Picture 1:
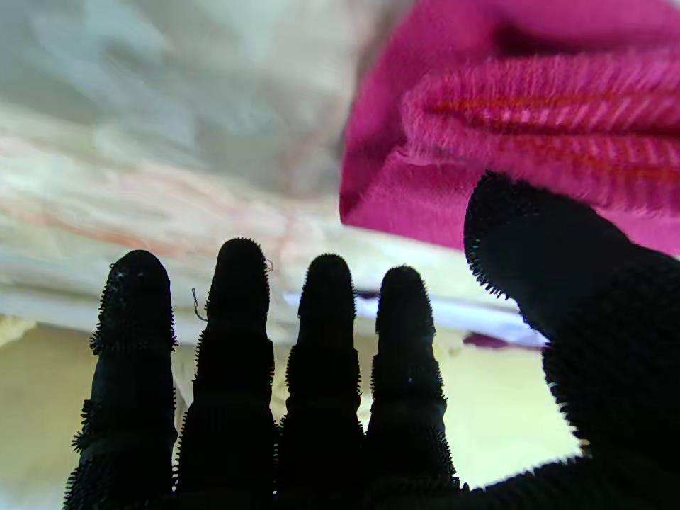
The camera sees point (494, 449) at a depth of 53.9 centimeters.
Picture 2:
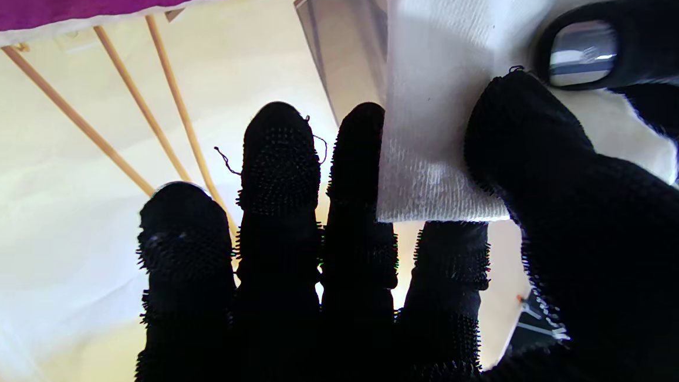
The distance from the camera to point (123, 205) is 46.6 centimeters.
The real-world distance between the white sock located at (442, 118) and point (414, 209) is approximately 2.6 centimeters.
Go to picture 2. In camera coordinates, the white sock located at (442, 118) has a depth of 8.6 centimeters.
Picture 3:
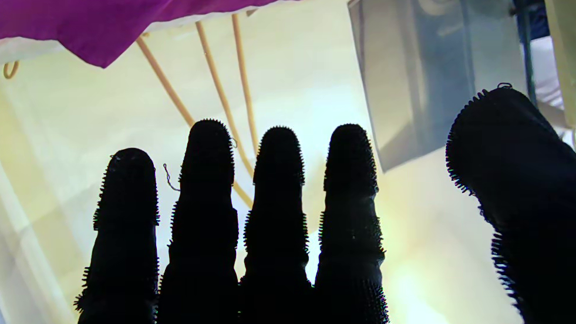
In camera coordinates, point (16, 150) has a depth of 40.5 centimeters.
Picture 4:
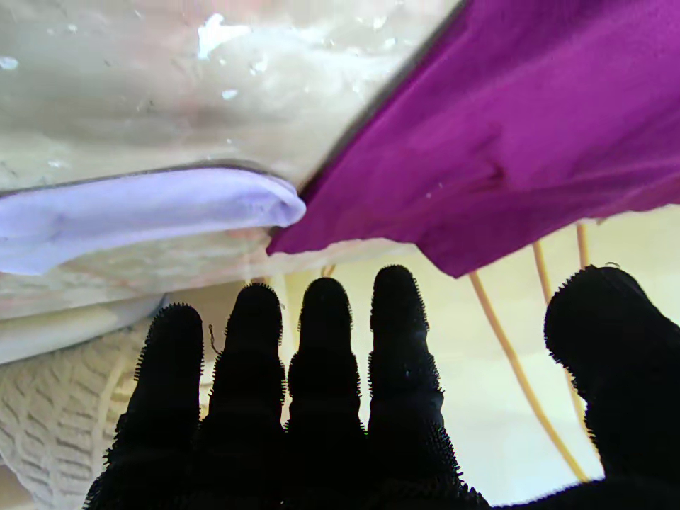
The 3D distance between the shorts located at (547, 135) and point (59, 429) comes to 47.2 centimeters.
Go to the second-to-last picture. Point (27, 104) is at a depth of 41.1 centimeters.
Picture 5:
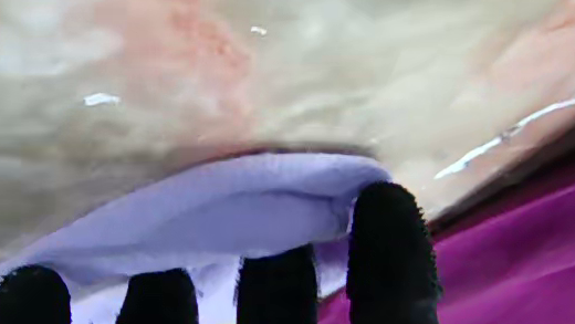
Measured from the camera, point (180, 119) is 11.2 centimeters away.
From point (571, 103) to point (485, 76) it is 4.1 centimeters.
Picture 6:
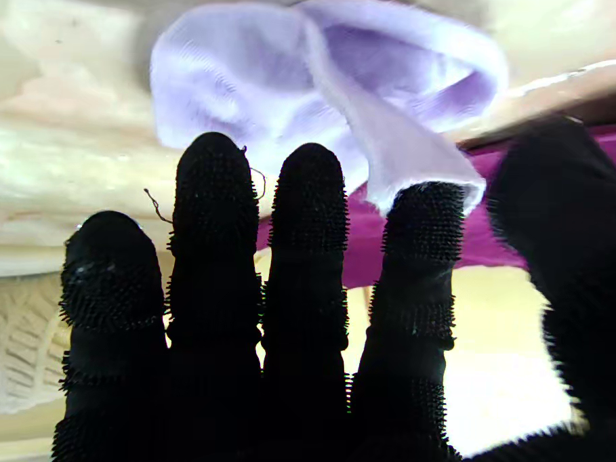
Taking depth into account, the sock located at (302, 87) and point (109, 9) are 5.5 centimeters apart.
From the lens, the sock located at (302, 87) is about 11.3 centimeters away.
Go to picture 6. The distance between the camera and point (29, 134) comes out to 16.2 centimeters.
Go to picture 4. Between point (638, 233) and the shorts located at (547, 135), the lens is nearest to the shorts located at (547, 135).
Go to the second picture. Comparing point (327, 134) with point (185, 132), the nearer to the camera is point (185, 132).
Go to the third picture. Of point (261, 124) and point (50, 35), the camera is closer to point (50, 35).
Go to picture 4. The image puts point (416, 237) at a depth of 33.6 centimeters.
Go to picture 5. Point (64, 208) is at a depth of 12.0 centimeters.
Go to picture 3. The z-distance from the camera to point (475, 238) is 91.8 centimeters.
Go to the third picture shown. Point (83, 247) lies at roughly 42.2 centimeters from the camera.
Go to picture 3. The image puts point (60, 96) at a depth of 43.0 centimeters.
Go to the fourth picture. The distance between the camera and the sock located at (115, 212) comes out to 19.4 centimeters.
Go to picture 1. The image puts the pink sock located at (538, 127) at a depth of 8.5 centimeters.
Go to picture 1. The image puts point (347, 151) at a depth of 11.8 centimeters.
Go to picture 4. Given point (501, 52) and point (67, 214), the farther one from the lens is point (67, 214).
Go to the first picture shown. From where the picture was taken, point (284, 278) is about 27.5 centimeters away.
